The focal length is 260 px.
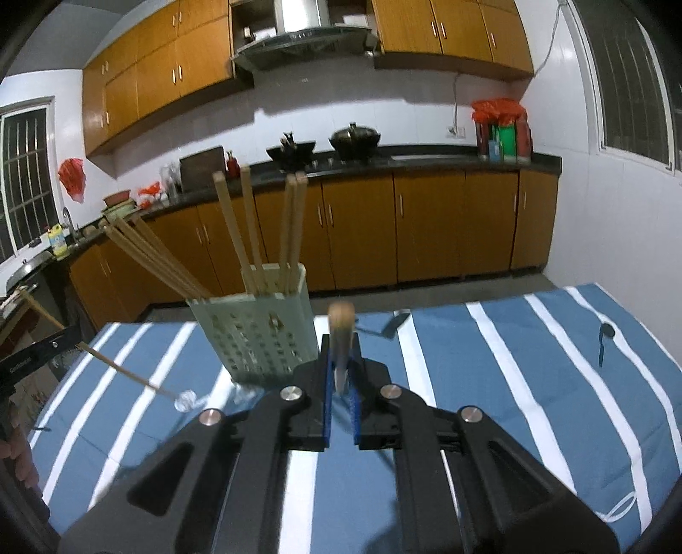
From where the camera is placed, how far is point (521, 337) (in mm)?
336

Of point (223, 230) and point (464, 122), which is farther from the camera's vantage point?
point (464, 122)

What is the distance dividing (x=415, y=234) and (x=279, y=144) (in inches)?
47.01

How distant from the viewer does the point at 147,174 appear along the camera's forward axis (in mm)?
1803

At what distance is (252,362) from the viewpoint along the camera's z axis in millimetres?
307

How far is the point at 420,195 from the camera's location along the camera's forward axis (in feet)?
4.434

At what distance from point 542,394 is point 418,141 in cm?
190.9

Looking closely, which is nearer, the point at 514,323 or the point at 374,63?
the point at 514,323

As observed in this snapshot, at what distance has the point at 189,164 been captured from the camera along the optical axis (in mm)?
1742

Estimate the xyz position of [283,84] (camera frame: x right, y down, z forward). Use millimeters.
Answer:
(-414, -1430, 1520)

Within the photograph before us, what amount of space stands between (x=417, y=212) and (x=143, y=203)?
7.123ft

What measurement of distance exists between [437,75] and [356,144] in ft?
3.211

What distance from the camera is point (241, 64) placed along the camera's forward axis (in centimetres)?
121.2

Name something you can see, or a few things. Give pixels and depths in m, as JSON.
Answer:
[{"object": "pale green perforated utensil holder", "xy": [260, 330], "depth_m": 0.275}]

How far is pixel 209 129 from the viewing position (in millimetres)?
1663

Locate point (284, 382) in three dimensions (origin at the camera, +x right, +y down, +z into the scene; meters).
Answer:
(-0.074, 0.138, 0.323)

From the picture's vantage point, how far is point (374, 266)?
1571 mm

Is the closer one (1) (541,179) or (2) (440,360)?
(2) (440,360)
